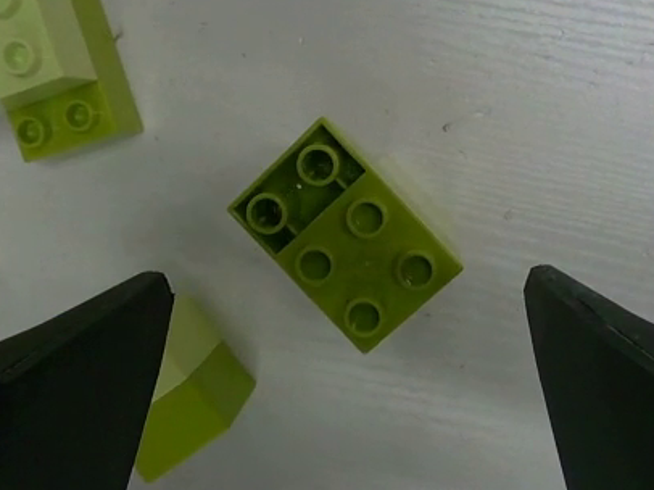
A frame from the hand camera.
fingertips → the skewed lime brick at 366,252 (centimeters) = 1.0
